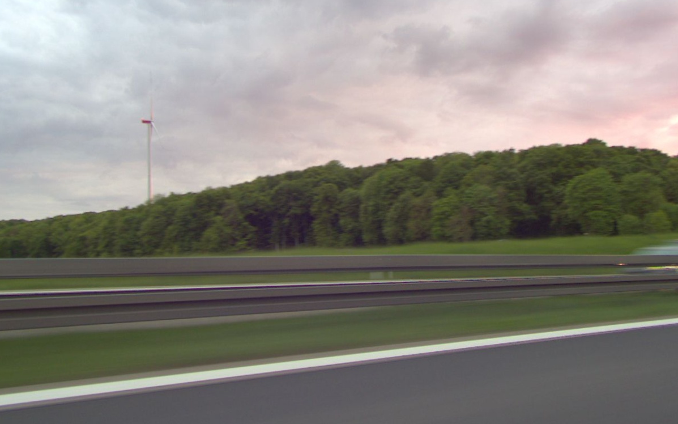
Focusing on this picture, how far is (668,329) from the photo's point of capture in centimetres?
964

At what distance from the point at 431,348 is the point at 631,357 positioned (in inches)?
99.0

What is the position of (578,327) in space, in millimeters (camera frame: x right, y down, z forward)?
(3908, 1825, 9427)

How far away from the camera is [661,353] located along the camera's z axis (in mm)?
7508

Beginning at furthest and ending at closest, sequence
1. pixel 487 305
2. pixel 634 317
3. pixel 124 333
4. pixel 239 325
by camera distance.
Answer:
pixel 634 317
pixel 487 305
pixel 239 325
pixel 124 333

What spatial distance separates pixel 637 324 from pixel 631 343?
6.43 feet

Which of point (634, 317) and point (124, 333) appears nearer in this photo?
point (124, 333)

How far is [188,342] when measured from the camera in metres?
6.86

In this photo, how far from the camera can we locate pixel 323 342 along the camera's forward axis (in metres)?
7.17

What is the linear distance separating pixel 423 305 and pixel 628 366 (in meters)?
3.22

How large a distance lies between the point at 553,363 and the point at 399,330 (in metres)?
2.18

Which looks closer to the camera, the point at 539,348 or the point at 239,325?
the point at 539,348

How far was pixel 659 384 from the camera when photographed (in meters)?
6.00

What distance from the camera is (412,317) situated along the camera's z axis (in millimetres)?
8978

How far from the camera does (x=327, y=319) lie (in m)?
8.50

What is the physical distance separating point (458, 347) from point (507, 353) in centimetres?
63

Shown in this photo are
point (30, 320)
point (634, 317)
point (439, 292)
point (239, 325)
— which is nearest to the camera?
point (30, 320)

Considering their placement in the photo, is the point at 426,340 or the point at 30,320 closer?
the point at 30,320

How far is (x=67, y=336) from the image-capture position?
6.72 meters

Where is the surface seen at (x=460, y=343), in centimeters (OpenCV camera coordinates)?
(165, 172, 770)

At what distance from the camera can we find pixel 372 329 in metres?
8.00

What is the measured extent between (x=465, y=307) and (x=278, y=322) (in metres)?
3.55

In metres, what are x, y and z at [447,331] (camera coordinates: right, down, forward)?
(1.61, 1.72, 8.42)
